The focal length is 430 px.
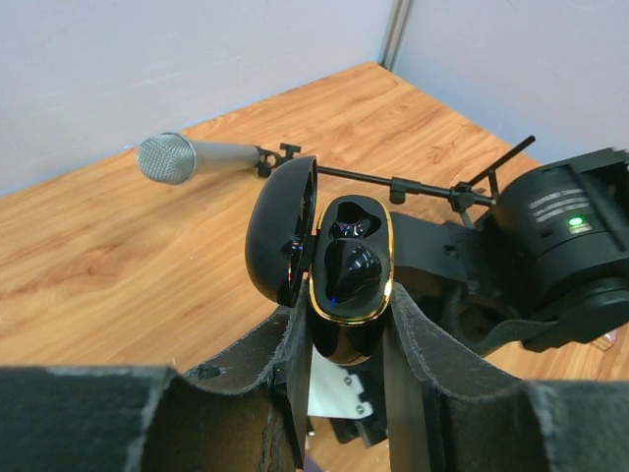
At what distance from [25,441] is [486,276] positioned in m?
0.210

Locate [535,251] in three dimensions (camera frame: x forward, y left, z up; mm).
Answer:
(197, -108, -7)

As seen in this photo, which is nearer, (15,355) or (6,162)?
(15,355)

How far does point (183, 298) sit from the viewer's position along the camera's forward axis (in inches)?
18.23

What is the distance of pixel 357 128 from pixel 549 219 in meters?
0.558

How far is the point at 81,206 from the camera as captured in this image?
525mm

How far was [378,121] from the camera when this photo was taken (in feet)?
2.466

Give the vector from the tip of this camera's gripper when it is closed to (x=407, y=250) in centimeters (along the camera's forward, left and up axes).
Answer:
(5.0, -3.1, 1.2)

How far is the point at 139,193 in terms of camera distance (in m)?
0.553

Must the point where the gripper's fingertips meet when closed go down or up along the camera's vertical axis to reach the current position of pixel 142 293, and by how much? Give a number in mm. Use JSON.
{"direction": "down", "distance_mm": 41}

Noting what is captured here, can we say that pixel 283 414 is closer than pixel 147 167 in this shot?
Yes

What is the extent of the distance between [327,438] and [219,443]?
378mm

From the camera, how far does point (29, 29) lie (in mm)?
441

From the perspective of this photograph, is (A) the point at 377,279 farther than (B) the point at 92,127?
No

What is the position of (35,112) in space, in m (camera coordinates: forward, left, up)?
(0.492, 0.303, 0.135)

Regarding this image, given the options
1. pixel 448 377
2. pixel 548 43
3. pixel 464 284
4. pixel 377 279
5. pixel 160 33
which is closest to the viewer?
pixel 448 377

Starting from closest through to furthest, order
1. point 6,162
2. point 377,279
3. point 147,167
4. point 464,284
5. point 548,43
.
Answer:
point 377,279, point 464,284, point 147,167, point 6,162, point 548,43

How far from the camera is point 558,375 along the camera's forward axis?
1.512 feet

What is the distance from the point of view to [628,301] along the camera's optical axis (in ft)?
0.575

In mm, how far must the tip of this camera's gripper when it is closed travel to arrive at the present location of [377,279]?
37

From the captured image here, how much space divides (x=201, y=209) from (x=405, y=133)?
38.6 cm

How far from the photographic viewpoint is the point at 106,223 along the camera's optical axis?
0.514 m

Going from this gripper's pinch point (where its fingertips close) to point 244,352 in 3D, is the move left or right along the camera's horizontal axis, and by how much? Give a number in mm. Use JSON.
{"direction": "left", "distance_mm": 27}

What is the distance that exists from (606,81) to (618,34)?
7.0cm

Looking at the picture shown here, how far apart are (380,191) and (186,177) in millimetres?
306

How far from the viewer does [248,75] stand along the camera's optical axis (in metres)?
0.684

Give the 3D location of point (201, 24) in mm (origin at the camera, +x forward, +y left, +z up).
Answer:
(571, 146, 277)
